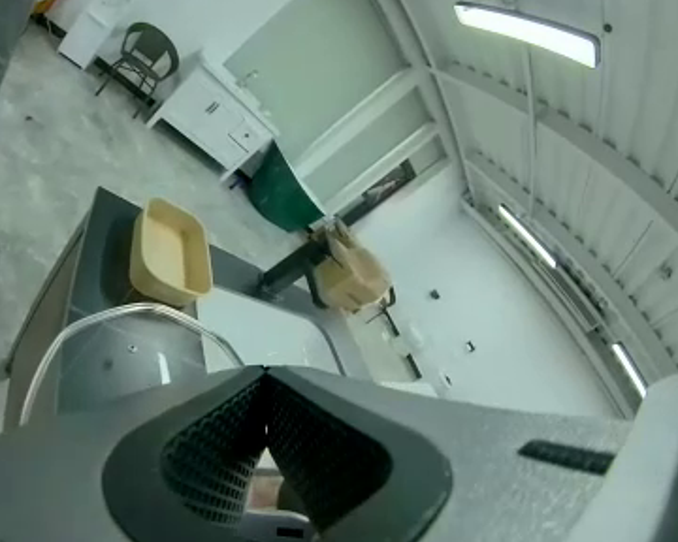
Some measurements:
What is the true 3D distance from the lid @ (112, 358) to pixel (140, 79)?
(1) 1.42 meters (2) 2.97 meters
2

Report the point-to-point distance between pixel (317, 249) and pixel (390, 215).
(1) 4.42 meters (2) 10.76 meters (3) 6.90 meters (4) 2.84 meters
1

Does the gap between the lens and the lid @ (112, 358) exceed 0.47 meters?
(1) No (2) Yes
1

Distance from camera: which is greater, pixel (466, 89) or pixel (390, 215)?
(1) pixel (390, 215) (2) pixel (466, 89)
1

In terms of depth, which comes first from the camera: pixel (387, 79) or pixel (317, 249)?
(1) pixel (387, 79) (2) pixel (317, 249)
2

